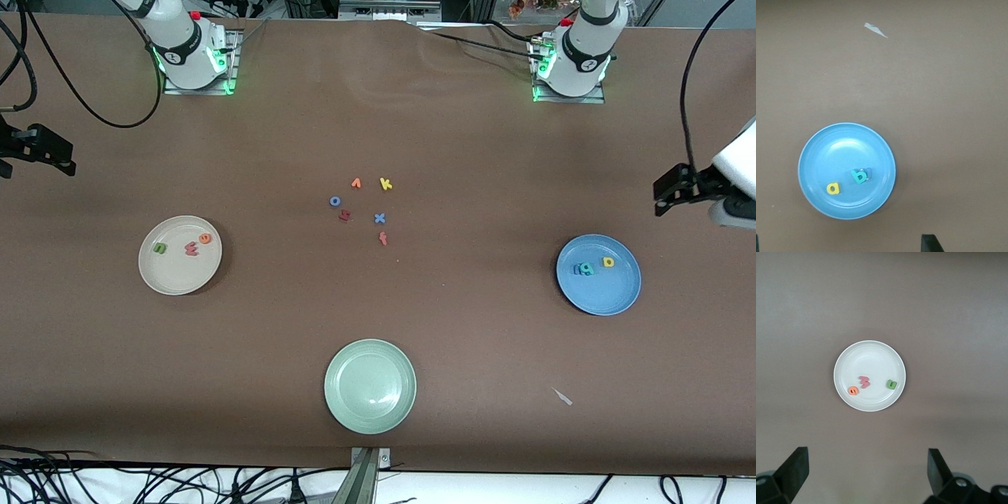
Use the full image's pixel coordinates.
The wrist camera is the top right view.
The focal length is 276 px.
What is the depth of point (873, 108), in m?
0.571
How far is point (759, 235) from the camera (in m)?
0.594
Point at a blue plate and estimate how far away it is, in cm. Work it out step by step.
Position in the image: (843, 148)
Edge pixels: (798, 171), (896, 171)
Span in pixels = 896 - 798 = 98 px
Real span ~ 19.8 cm
Distance = focal length * real span / span in pixels = 276 * 19.8 / 98 = 55.8 cm
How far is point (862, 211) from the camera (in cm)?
56.1
